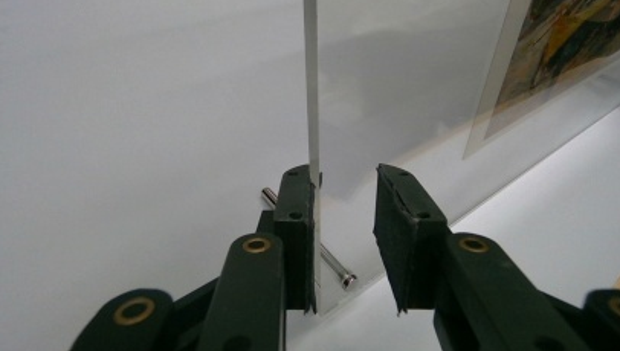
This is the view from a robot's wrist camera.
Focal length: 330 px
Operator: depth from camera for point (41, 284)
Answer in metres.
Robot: around 0.140 m
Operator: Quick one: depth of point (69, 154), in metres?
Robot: around 0.181 m
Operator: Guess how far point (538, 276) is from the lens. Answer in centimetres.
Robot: around 16.8 cm
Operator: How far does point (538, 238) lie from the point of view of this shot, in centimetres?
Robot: around 18.3 cm
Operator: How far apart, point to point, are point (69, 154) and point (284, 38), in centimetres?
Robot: around 17.8 cm
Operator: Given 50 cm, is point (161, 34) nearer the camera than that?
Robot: yes
